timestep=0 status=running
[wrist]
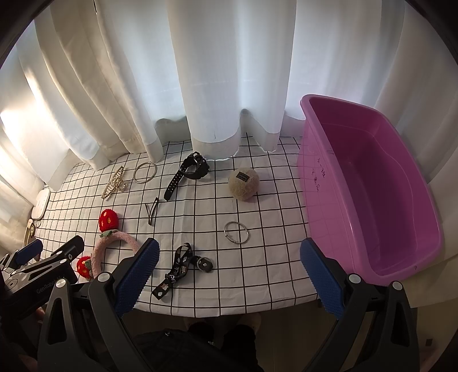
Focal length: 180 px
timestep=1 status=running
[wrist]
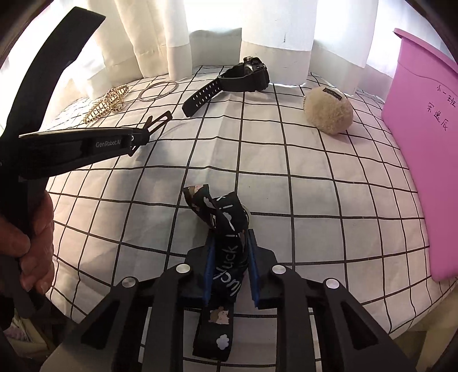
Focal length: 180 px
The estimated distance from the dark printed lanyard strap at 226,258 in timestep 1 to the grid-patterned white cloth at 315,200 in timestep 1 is 3.6 inches.
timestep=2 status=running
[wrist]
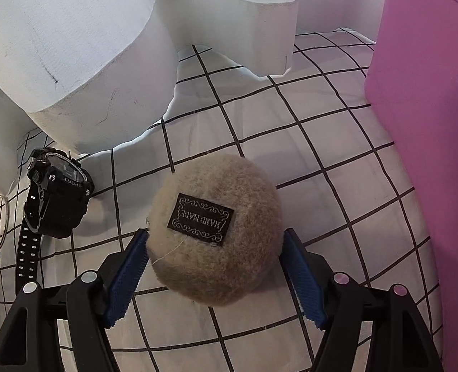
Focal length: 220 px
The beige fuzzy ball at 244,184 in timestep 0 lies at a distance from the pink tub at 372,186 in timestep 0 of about 13.8 inches.
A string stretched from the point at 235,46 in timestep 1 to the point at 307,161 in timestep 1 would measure 11.2 inches.
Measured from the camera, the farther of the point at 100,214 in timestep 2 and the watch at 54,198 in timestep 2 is the point at 100,214 in timestep 2.
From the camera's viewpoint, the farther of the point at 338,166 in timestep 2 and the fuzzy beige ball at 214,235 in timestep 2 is the point at 338,166 in timestep 2.
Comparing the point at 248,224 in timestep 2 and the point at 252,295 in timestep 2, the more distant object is the point at 252,295 in timestep 2.
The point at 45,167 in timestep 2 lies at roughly 4.1 inches from the camera.
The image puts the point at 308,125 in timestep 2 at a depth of 5.9 inches.
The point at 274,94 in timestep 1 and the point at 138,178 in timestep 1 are 8.5 inches apart.
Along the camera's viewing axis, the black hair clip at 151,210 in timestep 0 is 15.5 inches out.
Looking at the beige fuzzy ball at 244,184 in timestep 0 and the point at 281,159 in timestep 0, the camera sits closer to the beige fuzzy ball at 244,184 in timestep 0.
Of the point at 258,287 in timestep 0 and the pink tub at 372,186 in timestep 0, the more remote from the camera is the pink tub at 372,186 in timestep 0.
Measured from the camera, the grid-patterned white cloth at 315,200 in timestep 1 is 5.6 inches away.
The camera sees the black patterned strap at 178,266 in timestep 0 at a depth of 12.3 inches.
